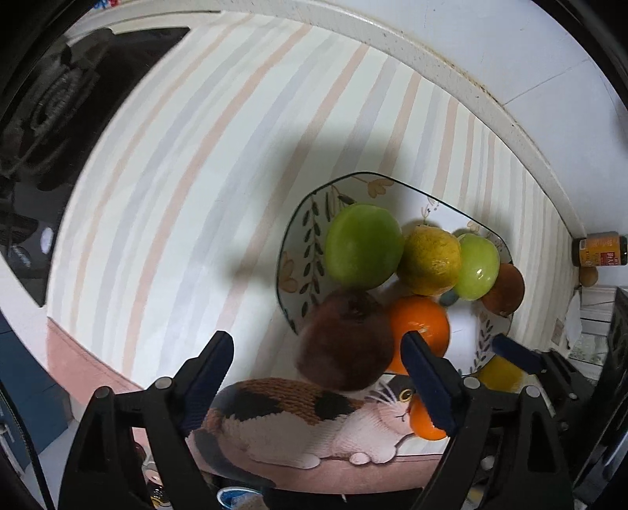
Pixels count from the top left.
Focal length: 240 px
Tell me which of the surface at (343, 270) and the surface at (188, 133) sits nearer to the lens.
surface at (343, 270)
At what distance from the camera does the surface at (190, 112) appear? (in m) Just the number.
0.177
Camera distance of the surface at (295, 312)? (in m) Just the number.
0.171
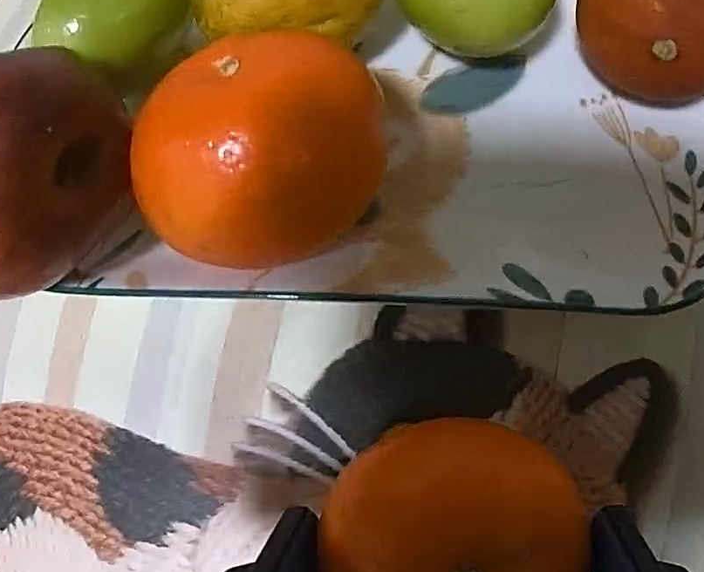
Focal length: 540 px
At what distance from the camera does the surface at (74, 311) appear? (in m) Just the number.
0.165
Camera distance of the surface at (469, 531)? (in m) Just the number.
0.089
